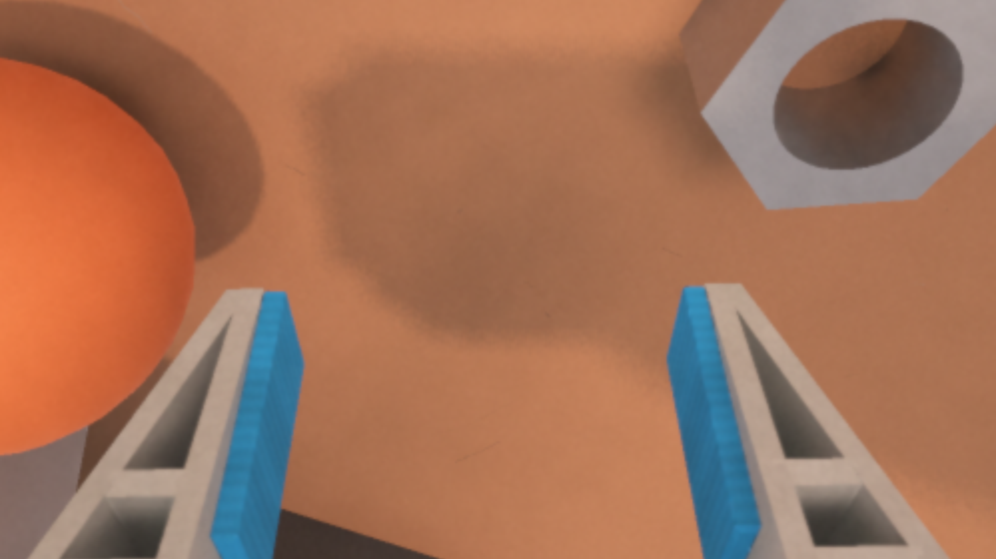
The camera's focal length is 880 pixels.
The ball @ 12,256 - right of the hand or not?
no
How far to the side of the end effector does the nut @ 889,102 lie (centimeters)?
right: 6.1 cm
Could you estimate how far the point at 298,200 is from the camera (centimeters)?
15.8 cm
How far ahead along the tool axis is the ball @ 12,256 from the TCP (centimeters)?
0.9 cm
